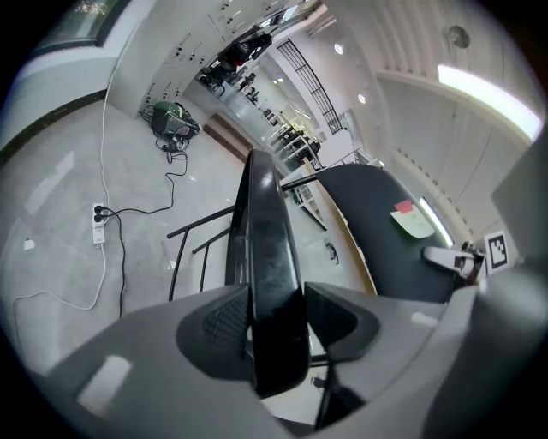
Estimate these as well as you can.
Pixel column 352, row 109 has a depth from the camera of 546.8 centimeters.
Pixel column 224, row 223 and pixel column 194, row 234 differ in depth, and the closer of them is pixel column 194, row 234.
Pixel column 195, row 176 has a depth from the camera of 94.6 centimeters.
Taking depth into account, pixel column 352, row 109 and pixel column 230, row 189 are 881.3 centimeters apart.
From where the picture was taken, pixel column 230, row 189 is about 126.4 centimeters away.
Of the pair pixel column 234, row 123 and pixel column 163, row 282, the one farther out is pixel column 234, row 123.
